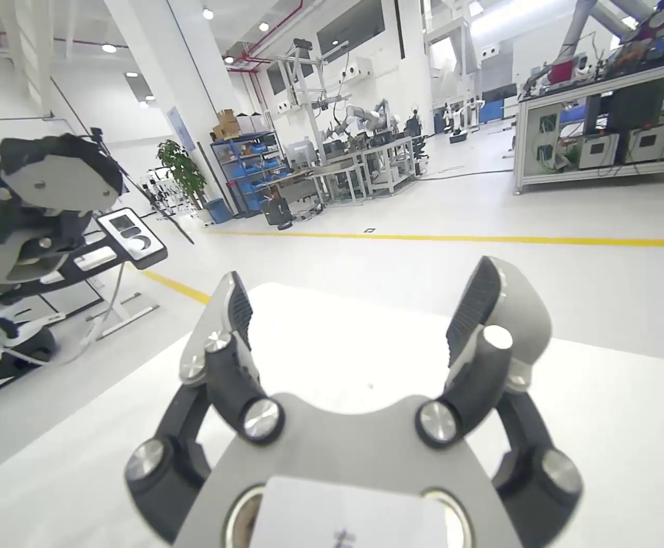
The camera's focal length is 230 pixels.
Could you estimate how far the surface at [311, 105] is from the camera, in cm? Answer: roughly 393.0 cm
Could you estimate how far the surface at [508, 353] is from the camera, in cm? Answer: roughly 6.7 cm
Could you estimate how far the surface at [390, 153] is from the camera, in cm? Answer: roughly 389.8 cm
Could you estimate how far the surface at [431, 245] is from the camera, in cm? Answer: roughly 211.7 cm
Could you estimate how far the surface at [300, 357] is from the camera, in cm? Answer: roughly 44.9 cm
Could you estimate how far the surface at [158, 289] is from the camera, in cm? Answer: roughly 266.3 cm
